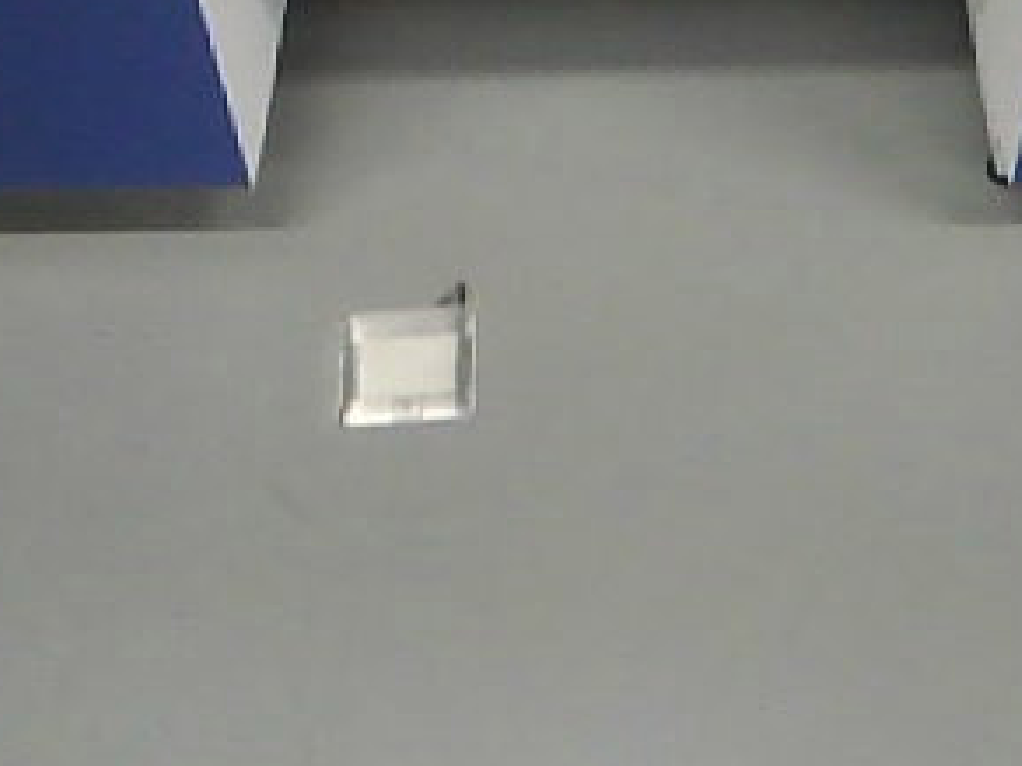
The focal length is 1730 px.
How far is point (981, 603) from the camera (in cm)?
139.7
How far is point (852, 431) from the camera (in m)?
1.505
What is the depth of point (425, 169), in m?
1.694
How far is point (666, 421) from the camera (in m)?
1.517
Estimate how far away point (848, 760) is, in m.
1.320
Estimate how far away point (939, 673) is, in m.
1.361
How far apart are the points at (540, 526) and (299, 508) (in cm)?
20.6
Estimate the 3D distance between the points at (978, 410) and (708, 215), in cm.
32.9
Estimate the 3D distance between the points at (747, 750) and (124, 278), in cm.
73.4
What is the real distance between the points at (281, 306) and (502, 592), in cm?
36.9
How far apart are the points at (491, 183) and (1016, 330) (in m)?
0.521
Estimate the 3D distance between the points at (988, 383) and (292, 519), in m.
0.614
